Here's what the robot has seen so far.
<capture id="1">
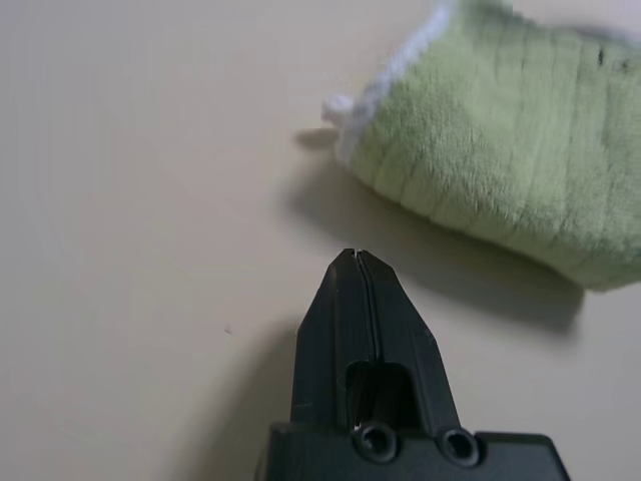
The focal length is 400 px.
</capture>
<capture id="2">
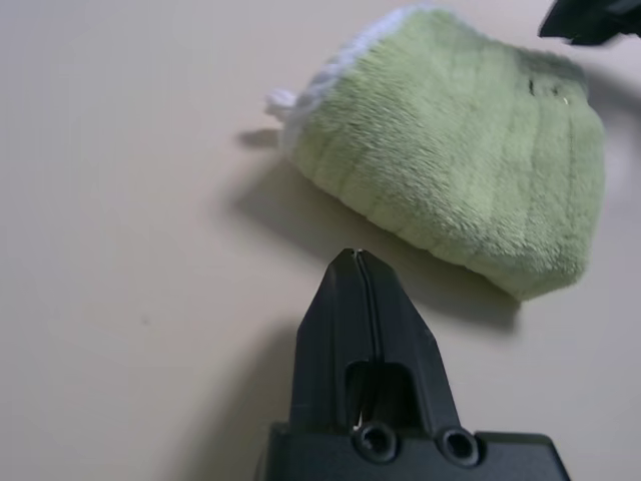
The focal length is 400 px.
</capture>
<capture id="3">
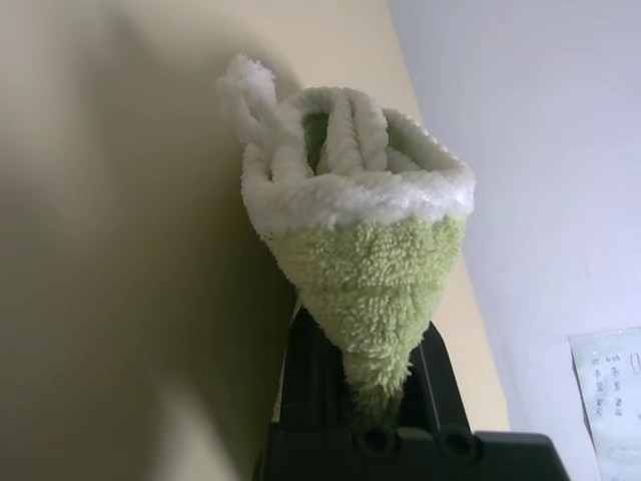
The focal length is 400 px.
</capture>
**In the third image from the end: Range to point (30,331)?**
14 cm.

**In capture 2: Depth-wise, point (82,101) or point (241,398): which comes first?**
Point (241,398).

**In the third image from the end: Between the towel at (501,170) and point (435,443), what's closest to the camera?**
Point (435,443).

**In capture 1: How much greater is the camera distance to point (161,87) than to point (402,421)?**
12 cm.

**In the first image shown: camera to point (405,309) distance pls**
9 cm.

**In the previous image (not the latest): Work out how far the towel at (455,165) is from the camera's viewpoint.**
16 cm.

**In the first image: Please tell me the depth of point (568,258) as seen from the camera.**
16 cm.

